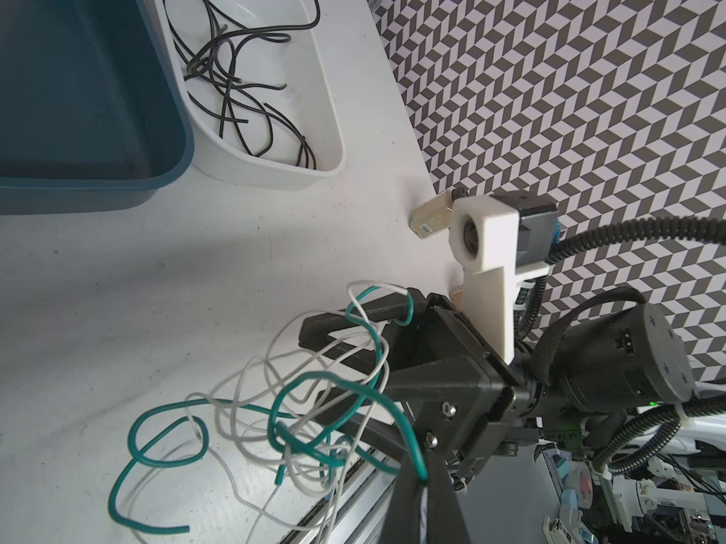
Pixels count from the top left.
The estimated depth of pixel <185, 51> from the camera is 37.4 centimeters.
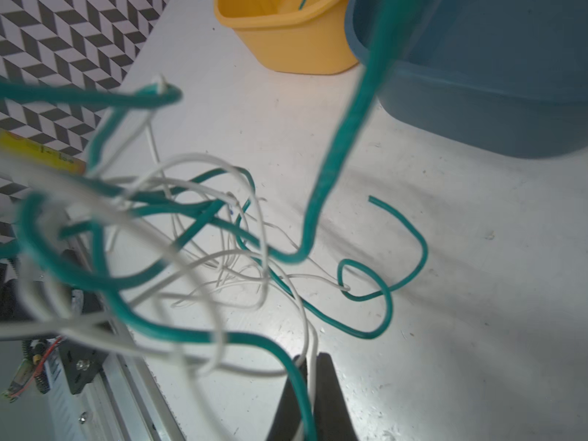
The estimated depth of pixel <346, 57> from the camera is 22.3 centimeters.
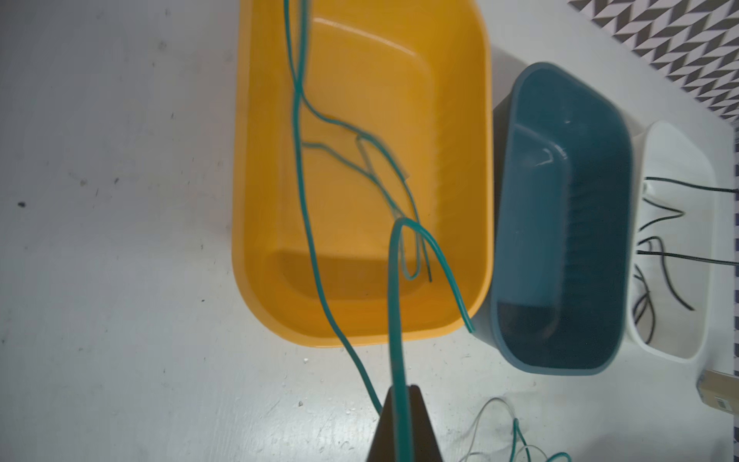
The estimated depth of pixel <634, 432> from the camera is 37.1 centimeters.
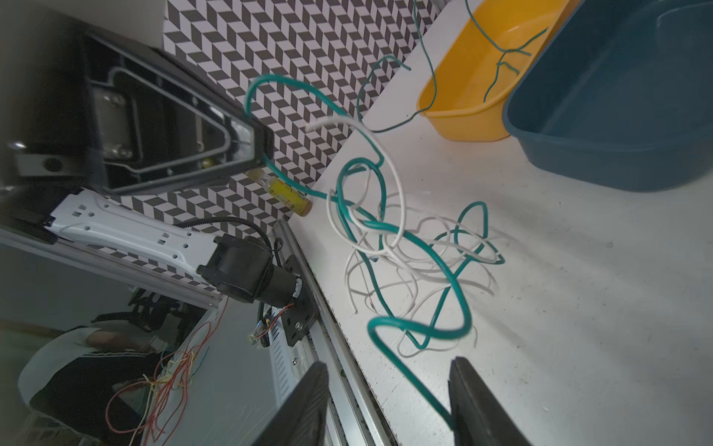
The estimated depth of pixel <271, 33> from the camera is 57.6 centimeters.
